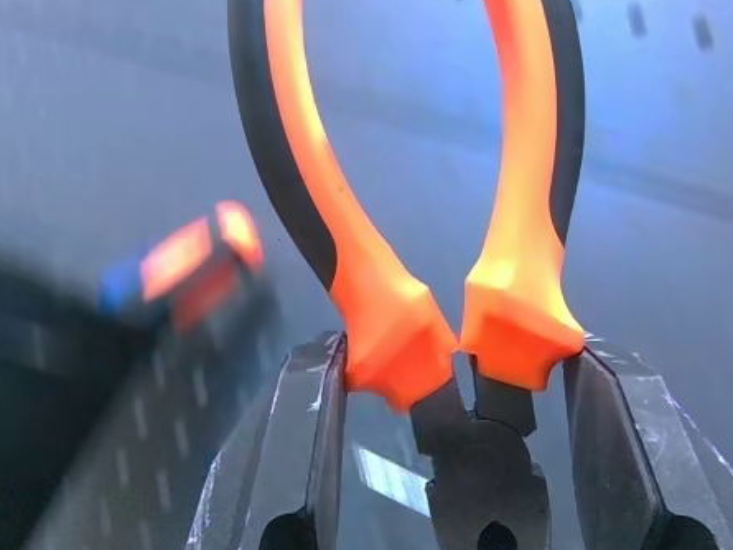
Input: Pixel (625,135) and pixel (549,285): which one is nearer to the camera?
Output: Pixel (549,285)
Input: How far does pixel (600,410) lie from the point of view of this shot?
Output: 8.9 centimetres
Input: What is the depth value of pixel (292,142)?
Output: 9.6 centimetres
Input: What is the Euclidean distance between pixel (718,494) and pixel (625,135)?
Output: 20.0 centimetres
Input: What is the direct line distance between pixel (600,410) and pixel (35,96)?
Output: 35.4 centimetres
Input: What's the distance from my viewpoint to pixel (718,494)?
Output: 6.9 centimetres
